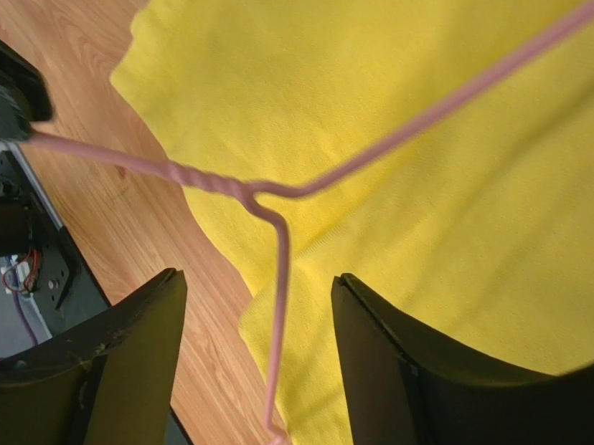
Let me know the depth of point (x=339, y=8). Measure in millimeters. 221mm
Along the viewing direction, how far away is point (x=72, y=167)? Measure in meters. 0.446m
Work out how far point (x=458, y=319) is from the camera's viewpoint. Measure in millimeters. 212mm
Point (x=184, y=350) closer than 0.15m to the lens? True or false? false
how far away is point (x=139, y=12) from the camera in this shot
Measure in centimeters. 35.2cm
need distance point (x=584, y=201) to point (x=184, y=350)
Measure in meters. 0.289m
